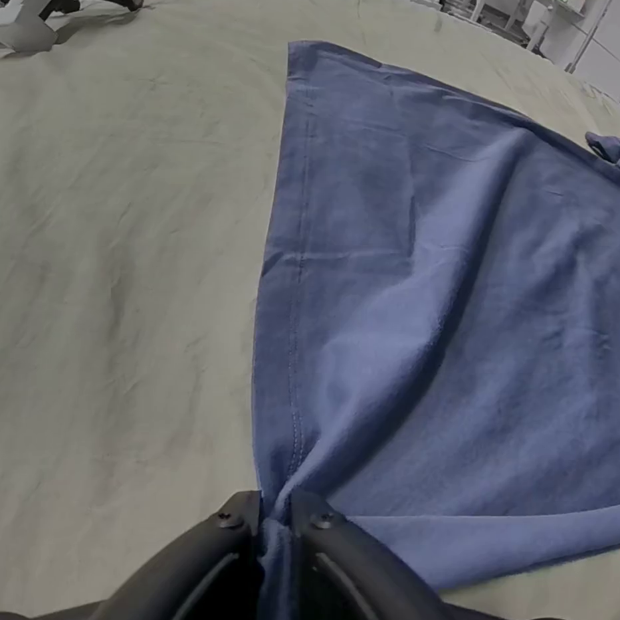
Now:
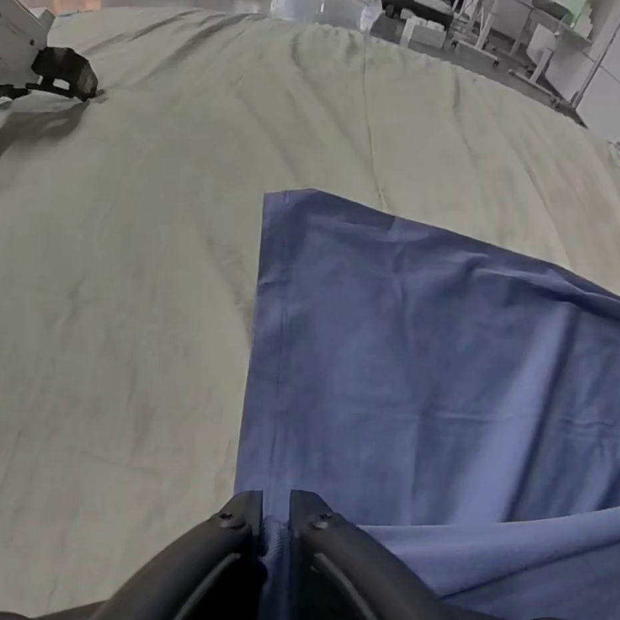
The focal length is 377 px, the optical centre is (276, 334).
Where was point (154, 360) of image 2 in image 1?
[218, 105]
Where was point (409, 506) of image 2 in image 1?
[413, 188]
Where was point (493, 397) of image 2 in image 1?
[468, 156]
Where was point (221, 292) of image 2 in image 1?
[263, 82]
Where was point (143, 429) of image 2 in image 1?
[211, 131]
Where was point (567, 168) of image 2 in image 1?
[535, 80]
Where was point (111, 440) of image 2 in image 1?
[187, 136]
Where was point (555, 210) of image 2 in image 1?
[520, 95]
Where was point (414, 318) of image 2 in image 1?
[402, 109]
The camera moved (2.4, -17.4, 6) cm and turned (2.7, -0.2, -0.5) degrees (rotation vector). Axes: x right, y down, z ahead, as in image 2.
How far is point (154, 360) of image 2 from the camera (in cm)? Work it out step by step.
Same point in image 1: (218, 105)
Lens distortion: too large to triangulate
Estimated depth: about 19.6 cm
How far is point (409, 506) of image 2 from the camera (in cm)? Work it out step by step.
Same point in image 1: (413, 188)
Lens distortion: too large to triangulate
Estimated depth: about 17.3 cm
